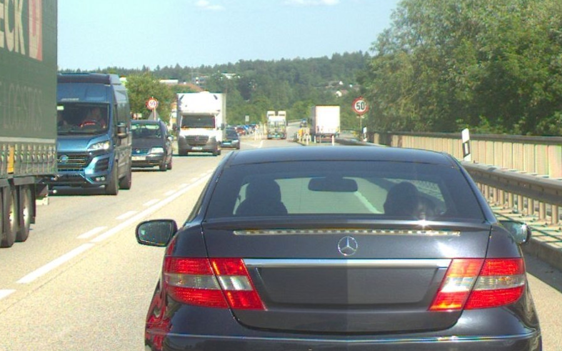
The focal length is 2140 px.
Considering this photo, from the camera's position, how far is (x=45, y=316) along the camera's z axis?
54.5ft

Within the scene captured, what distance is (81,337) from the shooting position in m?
15.0

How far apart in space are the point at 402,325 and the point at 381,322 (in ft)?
0.97

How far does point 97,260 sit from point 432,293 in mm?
15333

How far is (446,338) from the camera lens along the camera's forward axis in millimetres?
8202

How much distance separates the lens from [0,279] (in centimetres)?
2018

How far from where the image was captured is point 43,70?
86.6 ft

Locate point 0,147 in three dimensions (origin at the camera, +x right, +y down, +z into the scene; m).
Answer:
(-3.00, -0.30, 22.96)

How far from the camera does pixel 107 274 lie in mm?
21107

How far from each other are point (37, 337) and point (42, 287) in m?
4.43

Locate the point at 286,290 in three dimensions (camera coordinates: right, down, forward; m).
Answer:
(0.02, 0.44, 8.24)

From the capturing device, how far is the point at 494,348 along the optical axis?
8.15 meters

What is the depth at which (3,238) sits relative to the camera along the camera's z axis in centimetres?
2464

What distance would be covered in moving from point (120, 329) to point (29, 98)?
396 inches

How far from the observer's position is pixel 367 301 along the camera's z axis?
26.8 feet

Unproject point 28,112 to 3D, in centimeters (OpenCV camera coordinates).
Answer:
(-295, -74, 2511)
